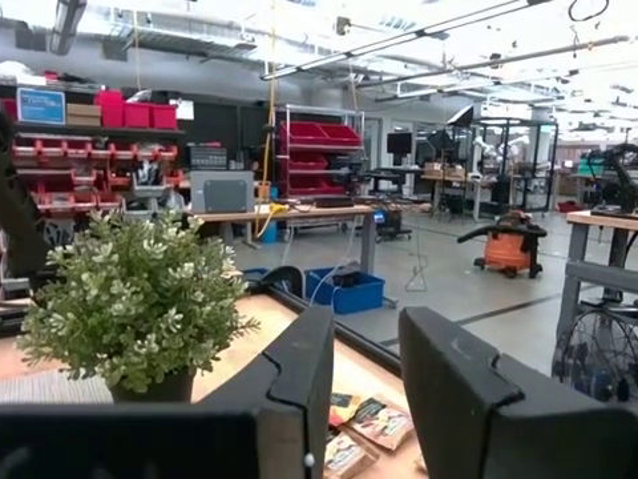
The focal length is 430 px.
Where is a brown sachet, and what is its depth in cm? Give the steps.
Position in the image: (382, 423)
Endpoints: (359, 408), (405, 437)
Span in the image = sqrt((405 - 359)^2 + (437 - 408)^2) = 54 px
True span ≈ 5.9 cm
Depth = focal length * true span / span in the image = 430 * 5.9 / 54 = 47.0 cm
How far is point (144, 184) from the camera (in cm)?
215.6
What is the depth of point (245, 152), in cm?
463.7
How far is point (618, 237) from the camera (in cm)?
272.1
